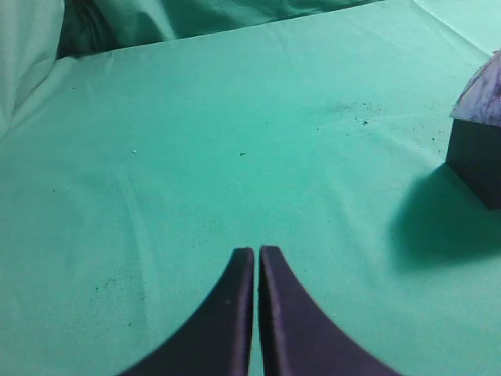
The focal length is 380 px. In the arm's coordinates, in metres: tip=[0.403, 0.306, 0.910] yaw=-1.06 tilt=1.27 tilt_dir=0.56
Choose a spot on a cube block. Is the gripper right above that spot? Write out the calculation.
Cube block: pixel (477, 160)
Where the gripper would land: below the picture
Gap right in the picture ≈ 0.154 m
Gap up in the picture ≈ 0.160 m
Picture right, in the arm's axes = (cos(yaw), sin(yaw)) = (cos(-1.06), sin(-1.06)) = (0.489, -0.872)
Picture up, in the arm's axes = (-sin(yaw), cos(yaw)) = (0.872, 0.489)
Move = gap right · picture right + gap up · picture up = 0.154 · (0.489, -0.872) + 0.160 · (0.872, 0.489) = (0.215, -0.056) m
Goal = tip + move = (0.403, 0.306) + (0.215, -0.056) = (0.618, 0.250) m
Distance to move = √(0.215² + (-0.056)²) = 0.222 m
Lined up (within 0.02 m)? 0.222 ≥ 0.02, so no
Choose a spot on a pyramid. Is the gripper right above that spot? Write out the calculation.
Pyramid: pixel (484, 94)
Where the gripper would land: below the picture
Gap right in the picture ≈ 0.151 m
Gap up in the picture ≈ 0.167 m
Picture right, in the arm's axes = (cos(yaw), sin(yaw)) = (cos(-1.06), sin(-1.06)) = (0.489, -0.872)
Picture up, in the arm's axes = (-sin(yaw), cos(yaw)) = (0.872, 0.489)
Move = gap right · picture right + gap up · picture up = 0.151 · (0.489, -0.872) + 0.167 · (0.872, 0.489) = (0.219, -0.050) m
Goal = tip + move = (0.403, 0.306) + (0.219, -0.050) = (0.622, 0.256) m
Distance to move = √(0.219² + (-0.050)²) = 0.225 m
Lined up (within 0.02 m)? 0.225 ≥ 0.02, so no
